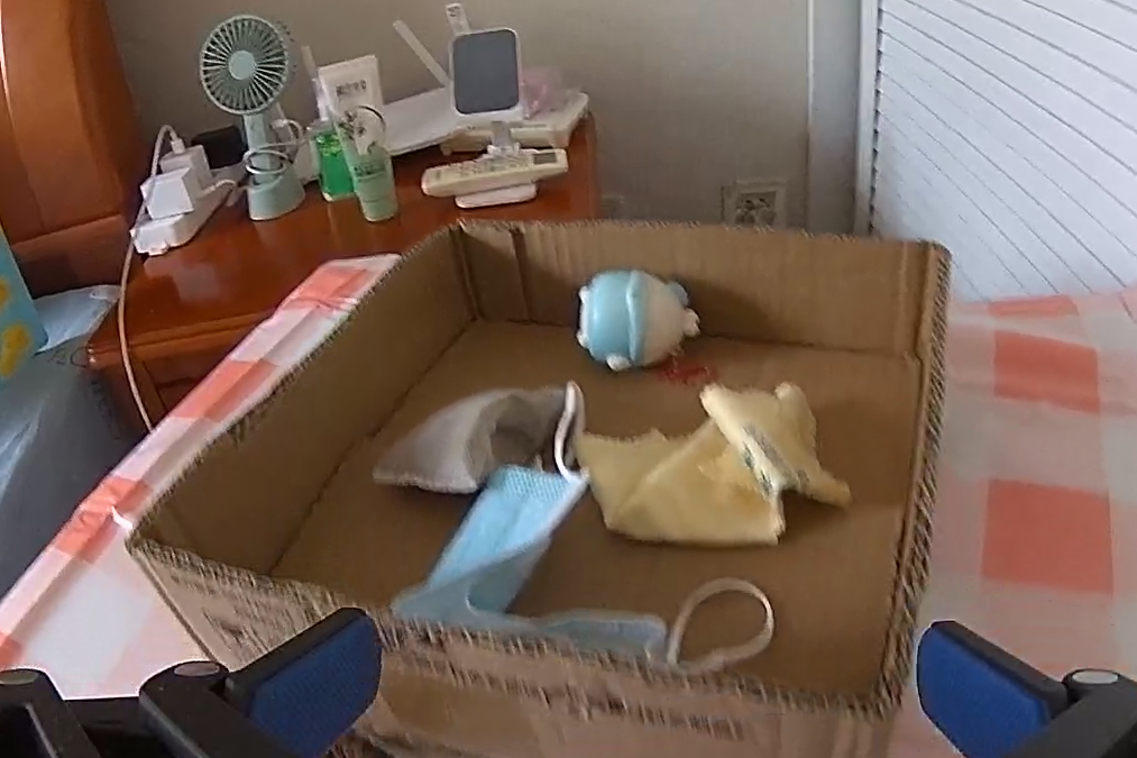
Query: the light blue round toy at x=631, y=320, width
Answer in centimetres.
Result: ~5.7 cm
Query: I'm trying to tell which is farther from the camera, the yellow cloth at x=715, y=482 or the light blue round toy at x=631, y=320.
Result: The light blue round toy
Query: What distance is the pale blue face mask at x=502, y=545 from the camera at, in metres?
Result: ~0.279 m
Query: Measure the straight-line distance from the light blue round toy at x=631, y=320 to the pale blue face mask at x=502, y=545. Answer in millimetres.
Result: ~137 mm
